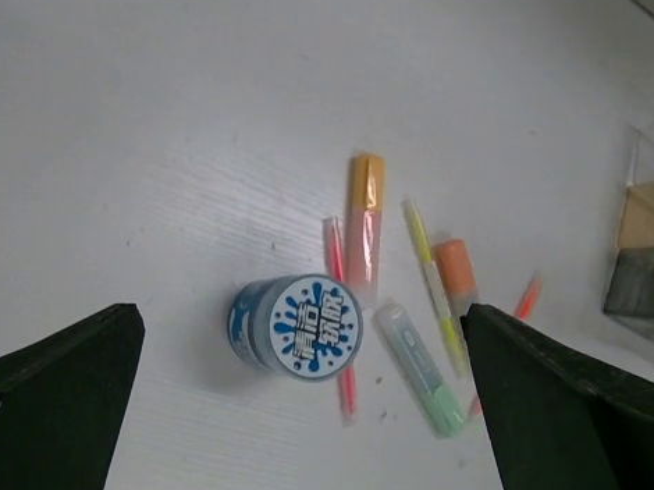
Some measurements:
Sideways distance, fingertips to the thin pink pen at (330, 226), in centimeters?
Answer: Should be 1.1 cm to the right.
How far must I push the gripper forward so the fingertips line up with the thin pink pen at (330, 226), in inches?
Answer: Looks like 7.4 in.
